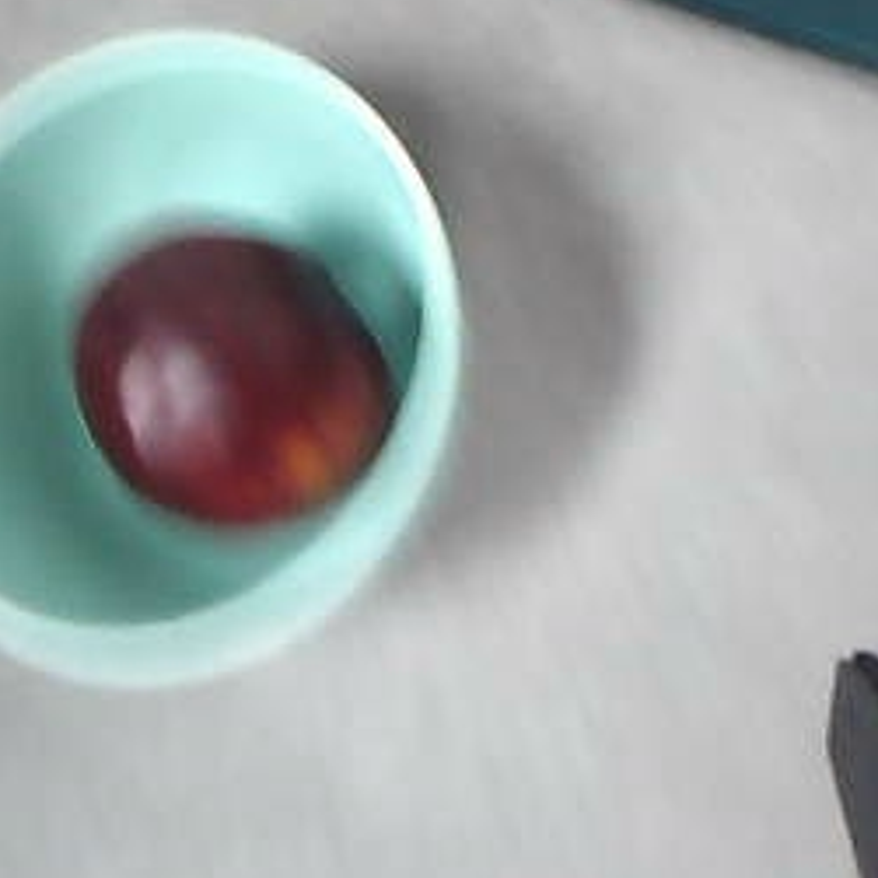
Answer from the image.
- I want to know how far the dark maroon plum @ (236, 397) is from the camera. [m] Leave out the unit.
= 0.287
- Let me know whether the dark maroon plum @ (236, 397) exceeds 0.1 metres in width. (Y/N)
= N
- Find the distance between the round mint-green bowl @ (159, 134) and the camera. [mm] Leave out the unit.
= 334
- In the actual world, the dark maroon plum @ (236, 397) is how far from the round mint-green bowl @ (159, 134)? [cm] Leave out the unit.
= 7.4
